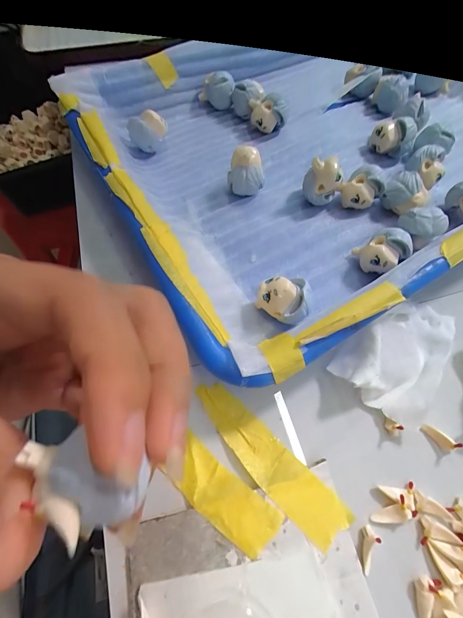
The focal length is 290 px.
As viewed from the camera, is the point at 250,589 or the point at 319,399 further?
the point at 319,399

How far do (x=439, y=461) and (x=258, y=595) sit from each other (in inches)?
3.84

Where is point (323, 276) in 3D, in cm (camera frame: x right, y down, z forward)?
(5.5, -1.9, 17.2)

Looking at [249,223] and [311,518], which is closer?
[311,518]

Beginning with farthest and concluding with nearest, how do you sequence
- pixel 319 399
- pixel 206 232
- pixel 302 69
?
1. pixel 302 69
2. pixel 206 232
3. pixel 319 399

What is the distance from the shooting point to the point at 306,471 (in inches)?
5.03

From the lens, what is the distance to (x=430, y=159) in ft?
0.613

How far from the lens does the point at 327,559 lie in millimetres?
116

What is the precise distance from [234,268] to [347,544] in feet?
0.457

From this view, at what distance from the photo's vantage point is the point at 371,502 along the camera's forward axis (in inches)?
5.01

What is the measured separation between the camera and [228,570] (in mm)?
112

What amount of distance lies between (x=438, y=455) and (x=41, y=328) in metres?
0.171

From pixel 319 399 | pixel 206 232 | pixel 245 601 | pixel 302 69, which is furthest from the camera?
pixel 302 69

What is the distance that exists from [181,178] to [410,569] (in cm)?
24.1

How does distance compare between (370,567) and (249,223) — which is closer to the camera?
(370,567)

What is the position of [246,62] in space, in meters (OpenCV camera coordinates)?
(0.013, -0.212, 0.249)

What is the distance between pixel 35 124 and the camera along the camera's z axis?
0.457 meters

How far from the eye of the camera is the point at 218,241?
0.180 meters

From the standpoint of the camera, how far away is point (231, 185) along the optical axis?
0.187 m

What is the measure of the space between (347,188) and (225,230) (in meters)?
0.082

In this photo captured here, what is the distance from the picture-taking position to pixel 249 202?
0.192m

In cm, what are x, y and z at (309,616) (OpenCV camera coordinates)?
(2.9, 11.3, 10.6)

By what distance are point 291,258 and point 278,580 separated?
0.492 ft
